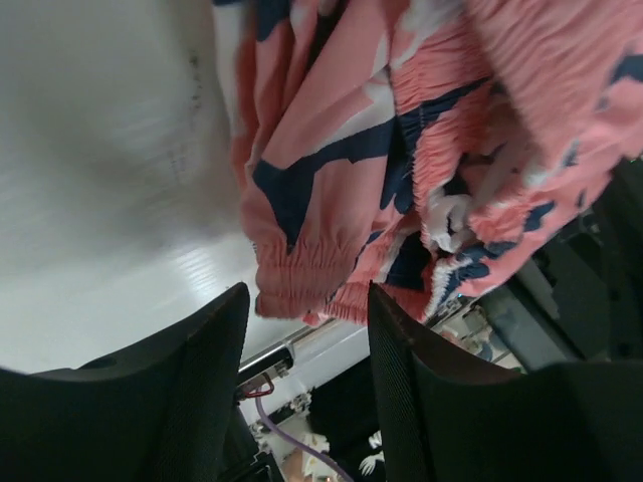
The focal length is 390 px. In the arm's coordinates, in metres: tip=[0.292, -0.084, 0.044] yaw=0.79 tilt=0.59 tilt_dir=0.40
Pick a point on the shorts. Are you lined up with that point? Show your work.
Shorts: at (301, 291)
Where the gripper would land: (260, 215)
Offset right in the image ≈ -0.004 m
Offset up in the image ≈ 0.014 m, after correcting for the viewing angle (in raw pixels, the point is below the landing spot)
Image right, in the arm's axes = (cos(yaw), sin(yaw)) = (cos(0.79), sin(0.79)) = (0.704, 0.710)
Image up, in the arm's axes = (-sin(yaw), cos(yaw)) = (-0.710, 0.704)
Move = offset right × image right + offset up × image up = -0.004 × (0.704, 0.710) + 0.014 × (-0.710, 0.704) = (-0.013, 0.007) m
Goal = tip + move = (0.292, -0.084) + (-0.013, 0.007) = (0.279, -0.077) m
Length of the move = √((-0.013)² + 0.007²) = 0.015 m
Lined up (within 0.02 m)? 0.015 < 0.02, so yes
